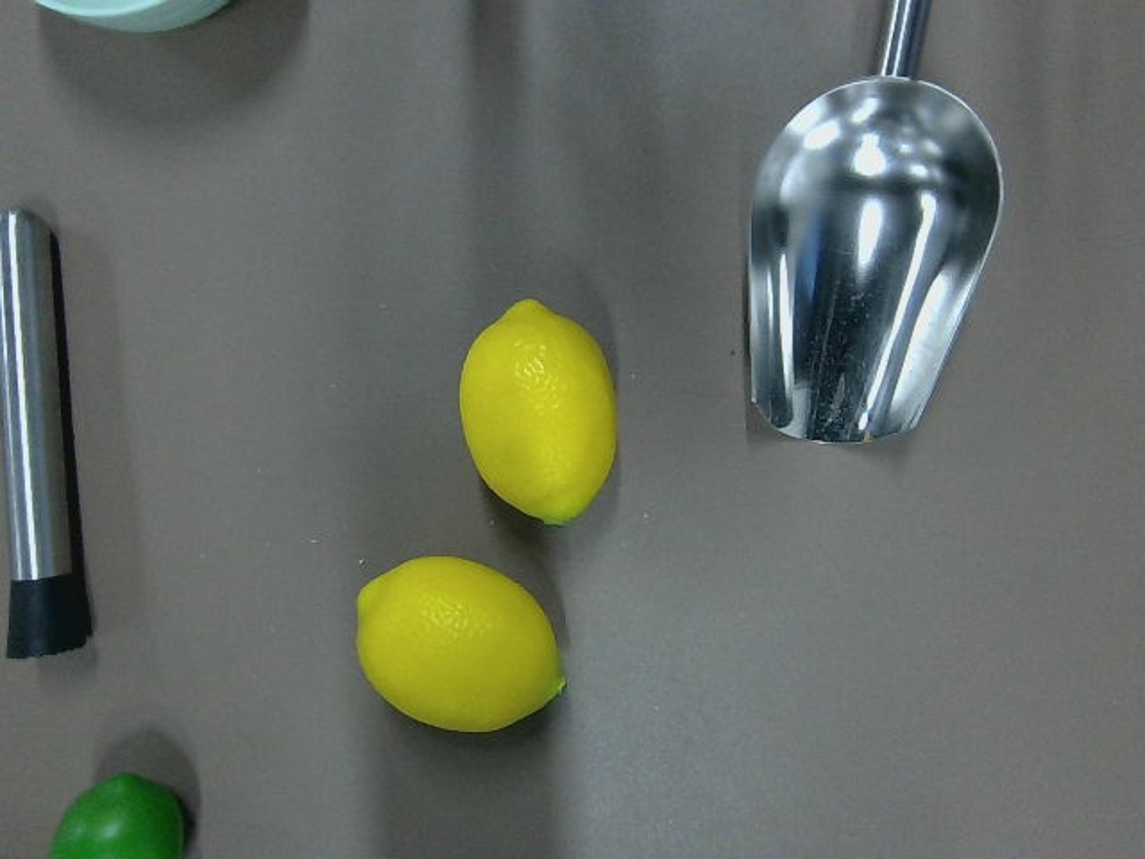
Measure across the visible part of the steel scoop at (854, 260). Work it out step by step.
Physical size: about 14.9 cm
Edges: (790, 434), (921, 82)
Apparent size = sqrt((921 - 790)^2 + (434 - 82)^2) = 376 px
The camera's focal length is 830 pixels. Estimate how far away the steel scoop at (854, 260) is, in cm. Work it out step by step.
Distance from the camera = focal length * physical size / apparent size = 830 * 14.9 / 376 = 32.9 cm
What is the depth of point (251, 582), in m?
0.392
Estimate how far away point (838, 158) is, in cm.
33.4
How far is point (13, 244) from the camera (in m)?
0.382
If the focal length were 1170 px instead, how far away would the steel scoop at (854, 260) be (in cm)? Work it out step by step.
Distance from the camera = focal length * physical size / apparent size = 1170 * 14.9 / 376 = 46.4 cm
